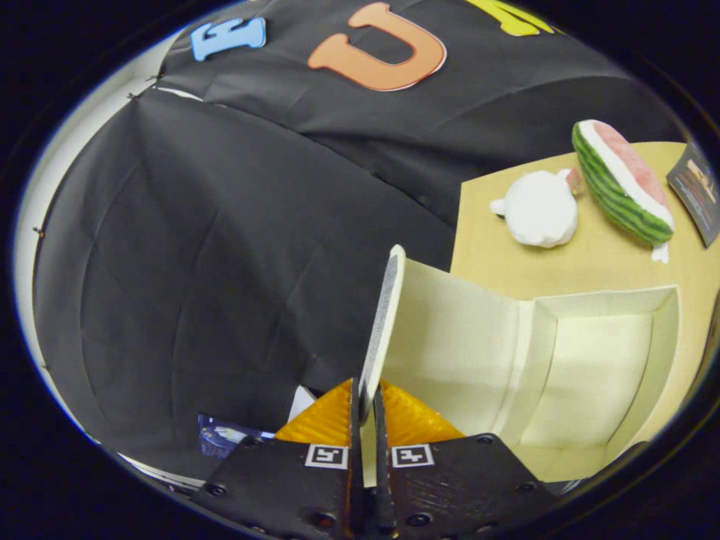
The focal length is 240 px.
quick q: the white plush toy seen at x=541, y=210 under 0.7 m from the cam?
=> Yes.
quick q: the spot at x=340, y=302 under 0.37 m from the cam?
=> No.
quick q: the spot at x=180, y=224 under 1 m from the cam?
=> Yes.
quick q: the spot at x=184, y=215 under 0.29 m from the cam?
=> No.
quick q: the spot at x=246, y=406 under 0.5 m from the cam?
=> No.
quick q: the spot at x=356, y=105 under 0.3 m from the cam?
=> No.
